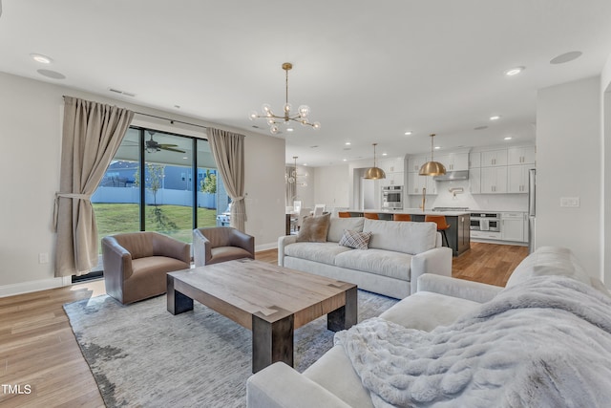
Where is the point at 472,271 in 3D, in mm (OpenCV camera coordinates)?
(2684, 1092, 4352)

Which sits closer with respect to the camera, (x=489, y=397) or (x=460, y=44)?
(x=489, y=397)

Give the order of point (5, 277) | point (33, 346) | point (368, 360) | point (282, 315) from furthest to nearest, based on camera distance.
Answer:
point (5, 277)
point (33, 346)
point (282, 315)
point (368, 360)

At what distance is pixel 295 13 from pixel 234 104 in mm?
2345

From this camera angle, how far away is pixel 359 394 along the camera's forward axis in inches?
39.6

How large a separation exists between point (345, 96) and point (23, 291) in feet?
16.2

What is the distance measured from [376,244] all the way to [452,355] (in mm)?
2964

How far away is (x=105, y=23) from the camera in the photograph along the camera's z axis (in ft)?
7.74

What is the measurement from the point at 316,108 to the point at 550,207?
3580 mm

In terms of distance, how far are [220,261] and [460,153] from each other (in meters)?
7.31

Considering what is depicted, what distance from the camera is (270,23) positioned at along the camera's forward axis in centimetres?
234

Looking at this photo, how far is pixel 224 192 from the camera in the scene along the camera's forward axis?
5.63 meters

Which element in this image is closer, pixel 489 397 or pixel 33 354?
pixel 489 397

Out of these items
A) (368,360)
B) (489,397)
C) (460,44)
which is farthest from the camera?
(460,44)

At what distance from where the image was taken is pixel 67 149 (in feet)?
11.8

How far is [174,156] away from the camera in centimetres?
500

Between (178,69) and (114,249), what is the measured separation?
2.17 meters

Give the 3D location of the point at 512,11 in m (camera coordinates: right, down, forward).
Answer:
(1.67, -1.55, 2.18)

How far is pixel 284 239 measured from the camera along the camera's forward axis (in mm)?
4227

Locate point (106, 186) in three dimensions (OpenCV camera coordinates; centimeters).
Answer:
(-308, -27, 418)

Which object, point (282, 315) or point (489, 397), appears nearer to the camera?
point (489, 397)

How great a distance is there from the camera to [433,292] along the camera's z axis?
2057 mm

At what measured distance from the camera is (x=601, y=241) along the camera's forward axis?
3.15 metres
